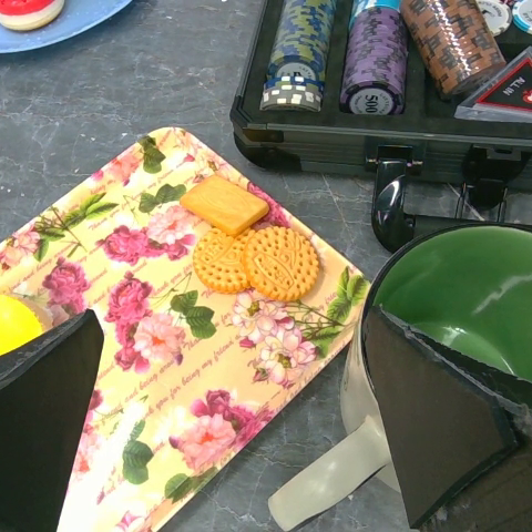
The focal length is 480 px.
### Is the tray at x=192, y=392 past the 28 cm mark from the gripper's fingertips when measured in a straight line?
No

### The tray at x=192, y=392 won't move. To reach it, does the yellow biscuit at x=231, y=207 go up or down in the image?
Down

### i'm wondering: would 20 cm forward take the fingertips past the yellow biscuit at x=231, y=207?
Yes

